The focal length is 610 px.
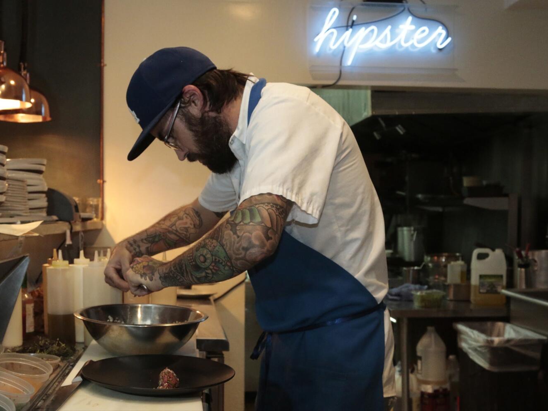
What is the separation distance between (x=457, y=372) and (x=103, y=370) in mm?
2959

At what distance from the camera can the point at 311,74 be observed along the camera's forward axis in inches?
130

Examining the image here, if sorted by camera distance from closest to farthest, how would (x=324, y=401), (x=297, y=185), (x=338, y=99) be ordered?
(x=297, y=185) → (x=324, y=401) → (x=338, y=99)

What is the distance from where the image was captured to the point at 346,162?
1.52m

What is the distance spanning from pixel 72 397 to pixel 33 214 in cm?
108

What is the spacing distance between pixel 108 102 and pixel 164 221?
1479 millimetres

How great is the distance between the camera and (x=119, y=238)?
3272 mm

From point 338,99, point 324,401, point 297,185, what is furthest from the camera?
point 338,99

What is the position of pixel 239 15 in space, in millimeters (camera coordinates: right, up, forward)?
(-185, 1026, 3280)

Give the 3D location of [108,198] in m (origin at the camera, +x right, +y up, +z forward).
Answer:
(-0.88, 0.04, 3.25)

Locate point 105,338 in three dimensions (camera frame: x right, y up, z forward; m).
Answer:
(-0.42, -0.33, 1.53)

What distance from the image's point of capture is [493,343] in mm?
3120

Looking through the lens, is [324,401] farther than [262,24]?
No

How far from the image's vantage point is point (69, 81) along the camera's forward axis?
3218mm

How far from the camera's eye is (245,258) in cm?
129

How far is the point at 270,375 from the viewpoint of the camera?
66.6 inches

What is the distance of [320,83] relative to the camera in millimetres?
3288

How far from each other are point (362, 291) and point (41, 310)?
1.18m

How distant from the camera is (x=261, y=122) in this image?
140cm

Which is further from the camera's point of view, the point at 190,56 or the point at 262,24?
the point at 262,24

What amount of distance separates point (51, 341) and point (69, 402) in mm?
658

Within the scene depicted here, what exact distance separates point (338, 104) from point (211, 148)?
3.02 meters
